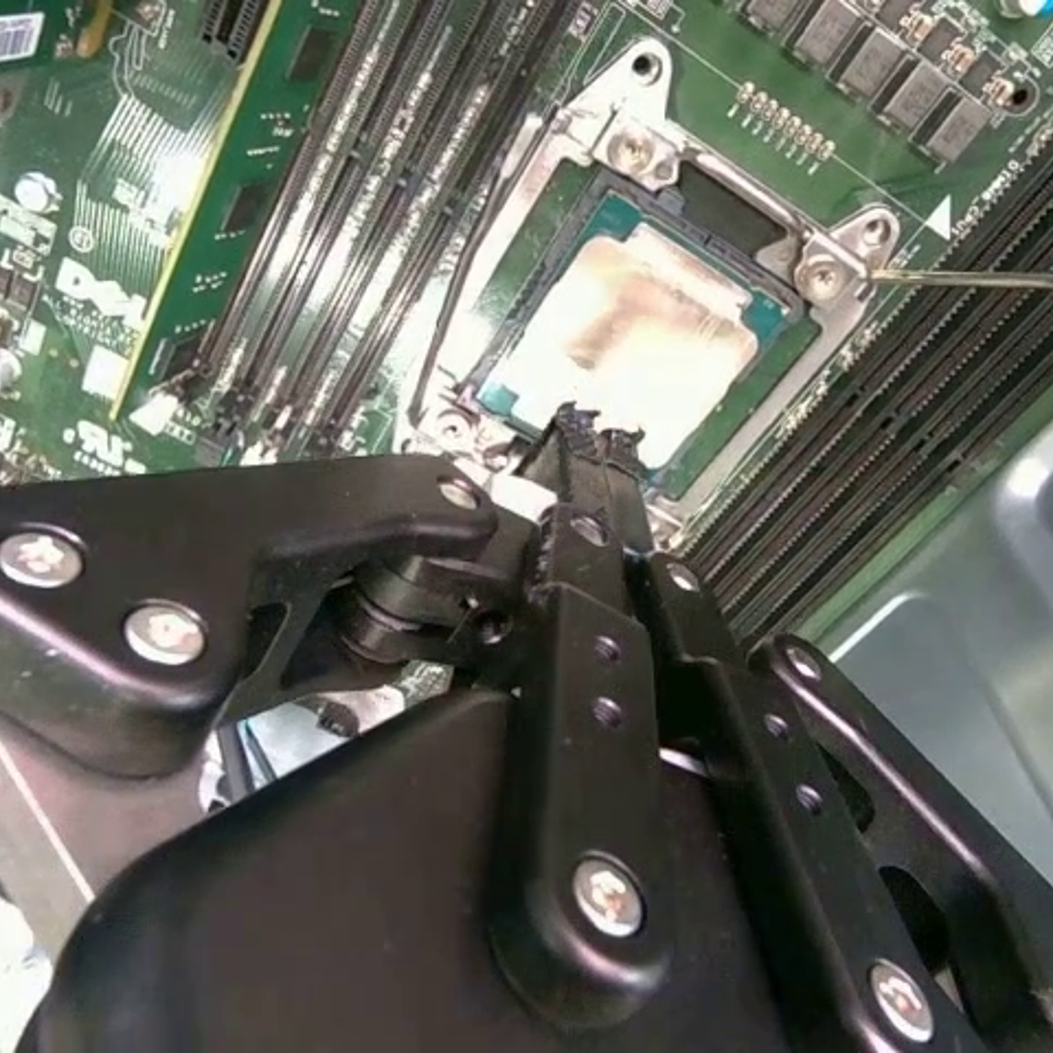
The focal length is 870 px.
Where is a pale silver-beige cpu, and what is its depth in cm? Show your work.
Location: (661, 332)
Edge pixels: (546, 296), (714, 408)
Size in pixels = sqrt((714 - 546)^2 + (408 - 296)^2) = 202 px
Actual size: about 4.3 cm
Distance = focal length * actual size / size in pixels = 870 * 4.3 / 202 = 18.5 cm
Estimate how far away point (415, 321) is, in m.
0.187
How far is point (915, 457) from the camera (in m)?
0.198
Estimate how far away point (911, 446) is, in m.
0.196
